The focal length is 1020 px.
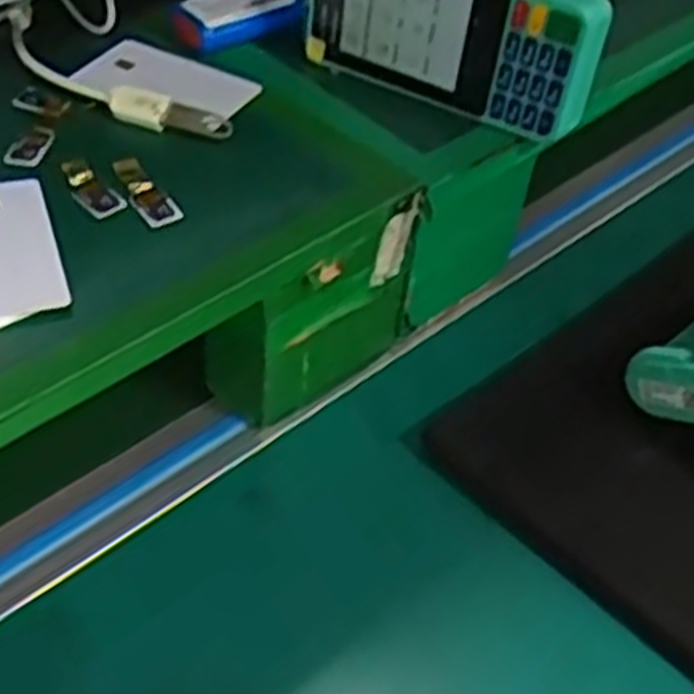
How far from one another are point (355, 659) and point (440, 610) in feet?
0.148

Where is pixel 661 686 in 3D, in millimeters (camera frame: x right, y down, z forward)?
(127, 137, 420)

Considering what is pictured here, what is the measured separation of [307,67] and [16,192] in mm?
177

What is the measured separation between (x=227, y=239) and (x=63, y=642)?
178 millimetres

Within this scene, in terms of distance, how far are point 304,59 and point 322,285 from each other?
0.149m

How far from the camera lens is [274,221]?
0.446 meters

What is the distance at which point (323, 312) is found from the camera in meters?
0.467

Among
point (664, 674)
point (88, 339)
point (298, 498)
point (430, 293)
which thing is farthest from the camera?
point (430, 293)

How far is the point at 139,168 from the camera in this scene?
0.454 metres

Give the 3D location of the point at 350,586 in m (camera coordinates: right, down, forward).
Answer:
(0.002, 0.102, 0.436)

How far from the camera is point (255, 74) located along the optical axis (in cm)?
52.2

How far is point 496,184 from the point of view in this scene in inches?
20.64

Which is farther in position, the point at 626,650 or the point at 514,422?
the point at 514,422

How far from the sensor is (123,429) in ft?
1.562

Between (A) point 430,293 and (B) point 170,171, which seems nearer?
(B) point 170,171

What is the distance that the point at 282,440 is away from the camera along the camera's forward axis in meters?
0.492

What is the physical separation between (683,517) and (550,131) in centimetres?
18.9

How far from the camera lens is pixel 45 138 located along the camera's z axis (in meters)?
0.465

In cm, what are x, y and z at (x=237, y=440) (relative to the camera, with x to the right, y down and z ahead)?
(-5.3, 4.5, 49.0)

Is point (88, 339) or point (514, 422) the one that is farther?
point (514, 422)

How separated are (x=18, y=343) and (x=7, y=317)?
14 mm

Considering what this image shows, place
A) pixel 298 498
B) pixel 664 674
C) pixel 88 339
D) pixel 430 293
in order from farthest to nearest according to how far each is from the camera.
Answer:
pixel 430 293 > pixel 298 498 > pixel 664 674 > pixel 88 339

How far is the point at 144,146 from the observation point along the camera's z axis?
0.467 metres
